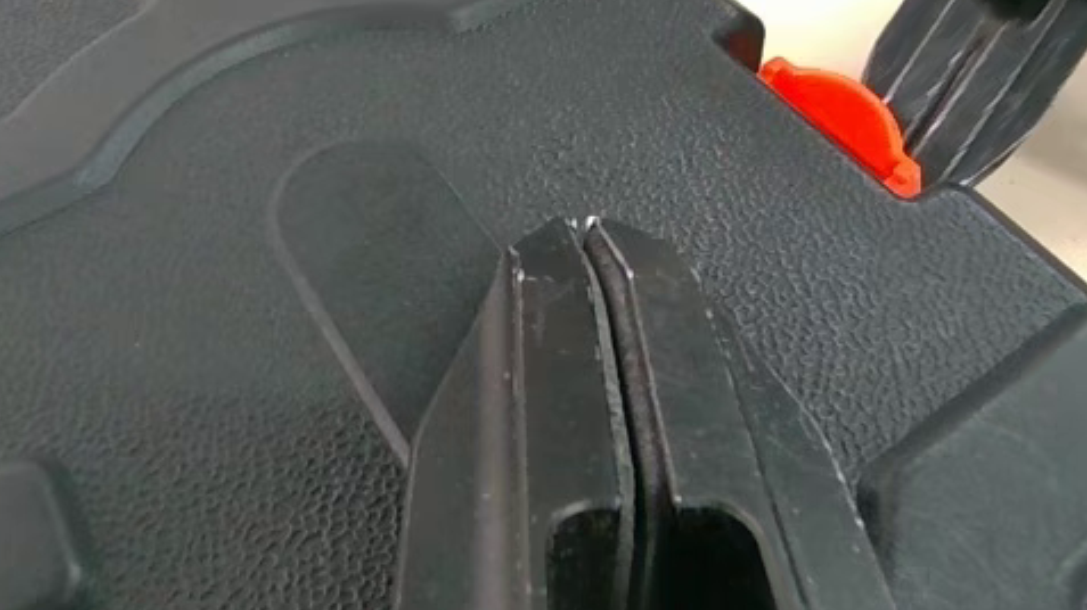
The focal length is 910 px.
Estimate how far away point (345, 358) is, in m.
0.10
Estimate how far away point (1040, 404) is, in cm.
9.9
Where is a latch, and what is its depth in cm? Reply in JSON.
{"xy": [835, 108], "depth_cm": 12.9}
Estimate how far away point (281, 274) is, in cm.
11.0
